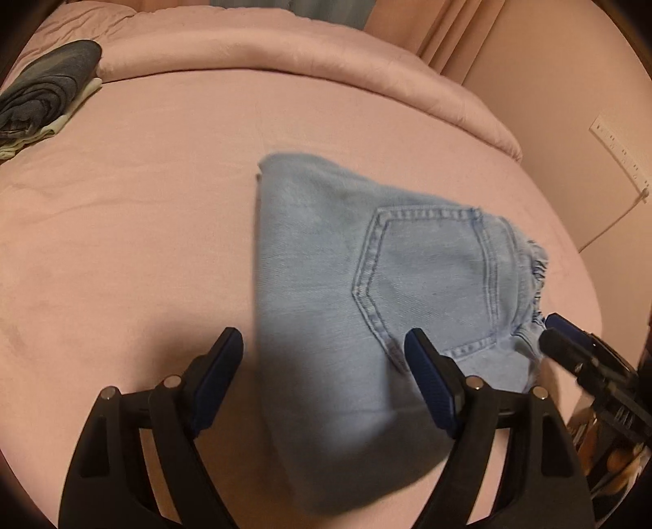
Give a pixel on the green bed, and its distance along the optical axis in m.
Not found
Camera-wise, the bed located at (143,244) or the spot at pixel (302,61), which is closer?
The bed located at (143,244)
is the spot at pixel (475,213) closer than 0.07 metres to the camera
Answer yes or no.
No
